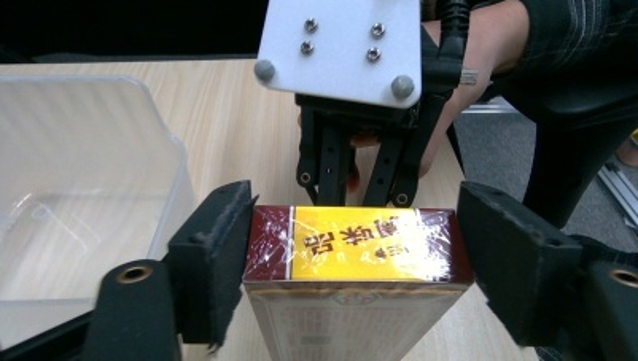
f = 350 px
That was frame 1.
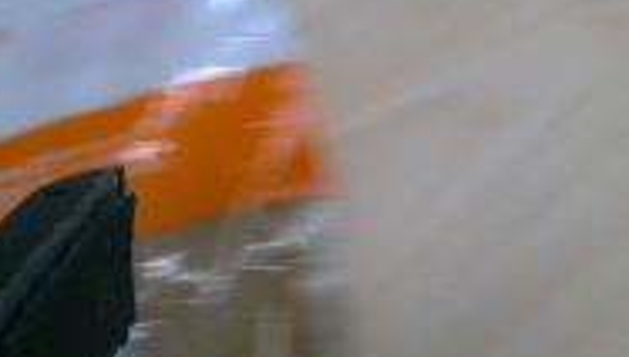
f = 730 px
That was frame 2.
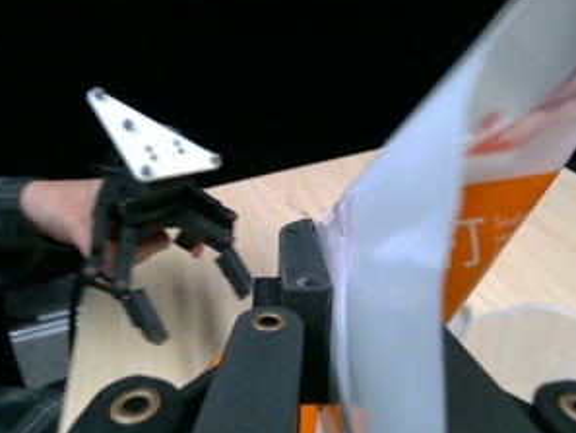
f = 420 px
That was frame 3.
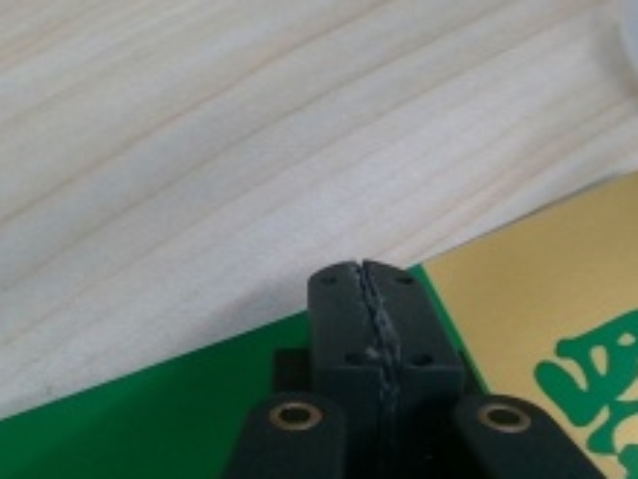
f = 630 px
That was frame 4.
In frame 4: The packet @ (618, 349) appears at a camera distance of ten centimetres.
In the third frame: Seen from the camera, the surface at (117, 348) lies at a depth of thirty-eight centimetres.
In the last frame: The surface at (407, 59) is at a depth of fourteen centimetres.
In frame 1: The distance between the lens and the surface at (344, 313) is nine centimetres.
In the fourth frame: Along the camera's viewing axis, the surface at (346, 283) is nine centimetres out.
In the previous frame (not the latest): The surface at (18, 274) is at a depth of forty centimetres.
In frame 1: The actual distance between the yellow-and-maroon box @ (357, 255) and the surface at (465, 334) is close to fifteen centimetres.
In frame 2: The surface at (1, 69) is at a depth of twenty centimetres.
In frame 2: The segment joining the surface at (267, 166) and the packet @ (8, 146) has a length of seven centimetres.
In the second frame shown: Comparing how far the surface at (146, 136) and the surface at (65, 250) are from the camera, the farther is the surface at (146, 136).
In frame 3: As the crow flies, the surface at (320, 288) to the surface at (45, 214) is thirty-three centimetres.
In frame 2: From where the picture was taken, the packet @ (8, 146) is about nineteen centimetres away.
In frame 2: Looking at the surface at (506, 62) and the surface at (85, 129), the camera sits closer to the surface at (85, 129).
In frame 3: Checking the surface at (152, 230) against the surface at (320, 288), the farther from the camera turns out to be the surface at (152, 230).
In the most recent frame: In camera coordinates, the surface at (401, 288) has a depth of nine centimetres.
